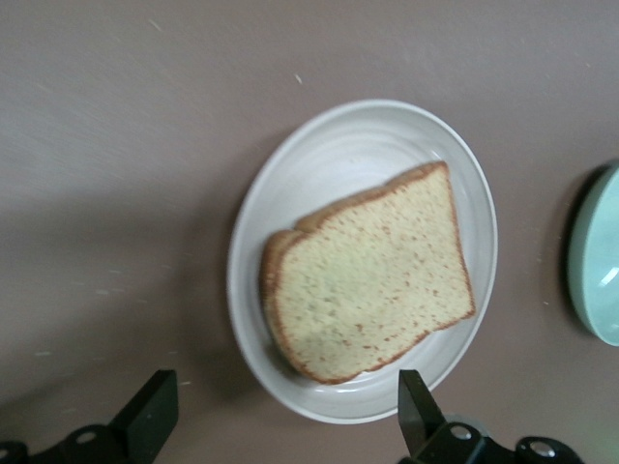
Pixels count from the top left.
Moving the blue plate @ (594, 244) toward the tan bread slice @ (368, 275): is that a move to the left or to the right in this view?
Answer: left
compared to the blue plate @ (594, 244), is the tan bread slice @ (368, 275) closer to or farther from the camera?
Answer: closer
